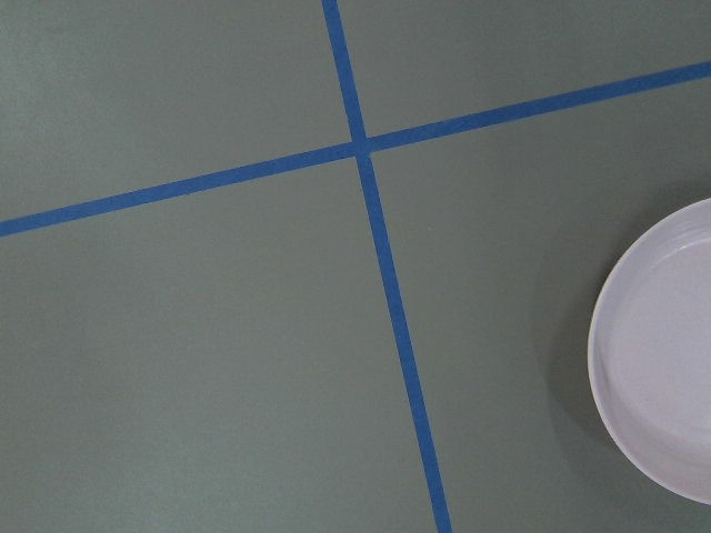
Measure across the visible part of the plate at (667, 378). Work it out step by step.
True size ≈ 15.6 cm
Edge pixels: (649, 229), (649, 478)
Size in the image = 478 - 229 = 249 px
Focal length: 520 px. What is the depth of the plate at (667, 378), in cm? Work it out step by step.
Distance from the camera = focal length * true size / size in the image = 520 * 15.6 / 249 = 32.6 cm
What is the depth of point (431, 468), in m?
0.36
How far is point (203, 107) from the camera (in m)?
0.35
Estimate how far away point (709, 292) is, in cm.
33.8
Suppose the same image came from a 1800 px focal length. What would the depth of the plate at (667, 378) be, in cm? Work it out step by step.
Distance from the camera = focal length * true size / size in the image = 1800 * 15.6 / 249 = 112.8 cm
